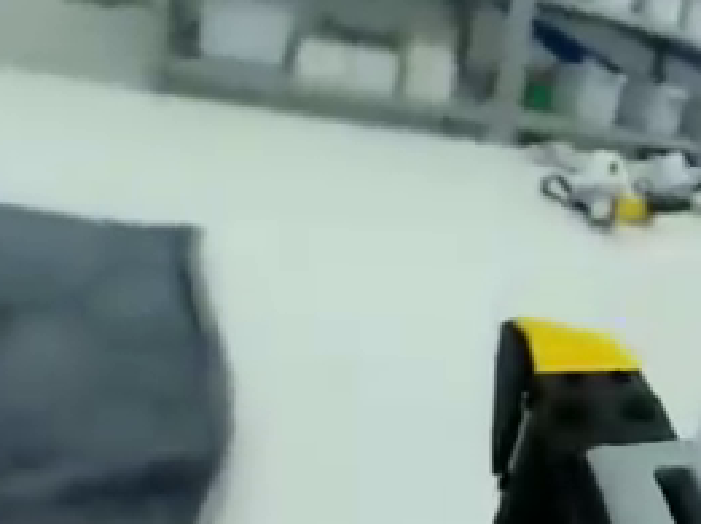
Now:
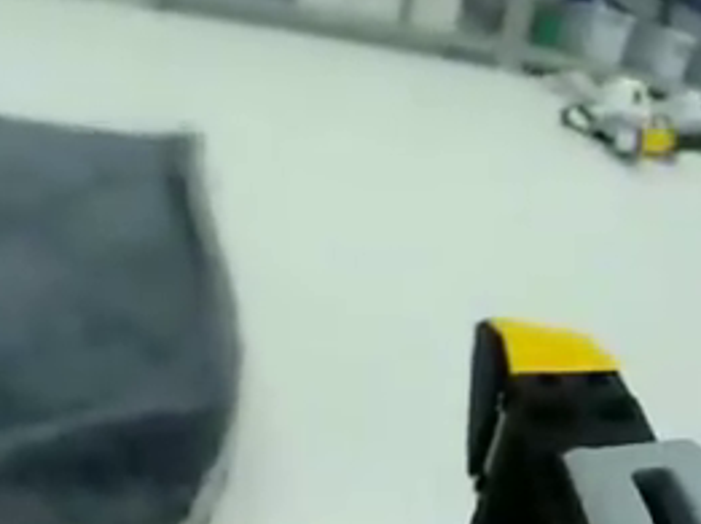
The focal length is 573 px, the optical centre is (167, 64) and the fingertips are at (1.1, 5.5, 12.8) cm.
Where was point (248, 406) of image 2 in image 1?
[245, 444]
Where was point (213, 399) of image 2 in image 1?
[214, 443]
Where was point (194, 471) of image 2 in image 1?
[199, 494]
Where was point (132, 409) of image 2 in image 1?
[149, 452]
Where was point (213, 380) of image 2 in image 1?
[213, 429]
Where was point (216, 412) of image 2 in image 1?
[216, 453]
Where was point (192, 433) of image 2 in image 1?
[195, 471]
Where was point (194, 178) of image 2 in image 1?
[196, 265]
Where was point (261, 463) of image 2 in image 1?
[258, 487]
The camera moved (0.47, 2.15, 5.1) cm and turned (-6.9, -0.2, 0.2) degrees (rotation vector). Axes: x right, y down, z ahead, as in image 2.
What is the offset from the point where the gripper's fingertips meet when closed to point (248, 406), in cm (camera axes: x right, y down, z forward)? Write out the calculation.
In image 1: (245, 444)
Lens distortion: too large to triangulate
Depth ≈ 18.0 cm
Right of the camera ≈ 2.9 cm
Down from the camera ≈ 12.4 cm
From the fingertips = (right, down, depth) - fingertips = (2.9, 12.4, 18.0) - (1.1, 5.5, 12.8) = (1.8, 6.9, 5.2) cm
Between the fingers? no
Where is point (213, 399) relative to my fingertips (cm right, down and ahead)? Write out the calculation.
In image 1: (214, 443)
Lens distortion: too large to triangulate
Depth ≈ 17.0 cm
Right of the camera ≈ 1.6 cm
Down from the camera ≈ 11.3 cm
From the fingertips = (right, down, depth) - fingertips = (1.6, 11.3, 17.0) - (1.1, 5.5, 12.8) = (0.5, 5.8, 4.2) cm
Between the fingers? no
